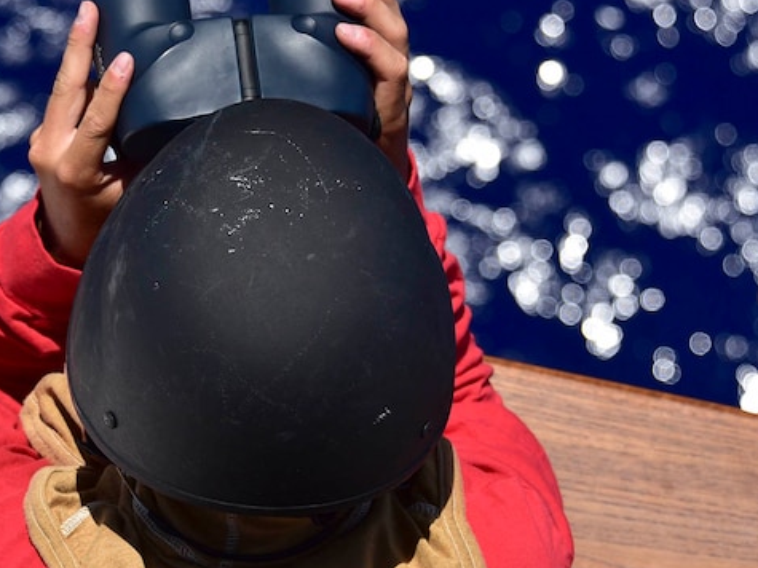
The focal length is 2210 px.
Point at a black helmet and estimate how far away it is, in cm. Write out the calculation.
Pixel: (265, 319)
Opposite edges: (254, 511), (275, 101)
Span in pixels = √((275 − 254)² + (511 − 101)²) = 411 px
Physical span ≈ 25.4 cm
Depth = focal length × physical span ÷ span in pixels = 2210 × 25.4 ÷ 411 = 136.6 cm
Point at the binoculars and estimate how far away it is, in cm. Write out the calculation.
Pixel: (225, 43)
Opposite edges: (96, 43), (335, 35)
Span in pixels = √((335 − 96)² + (43 − 35)²) = 239 px
Physical span ≈ 18.0 cm
Depth = focal length × physical span ÷ span in pixels = 2210 × 18.0 ÷ 239 = 166.4 cm
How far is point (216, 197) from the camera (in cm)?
136.8
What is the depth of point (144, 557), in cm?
144.3
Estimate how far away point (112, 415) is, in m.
1.407
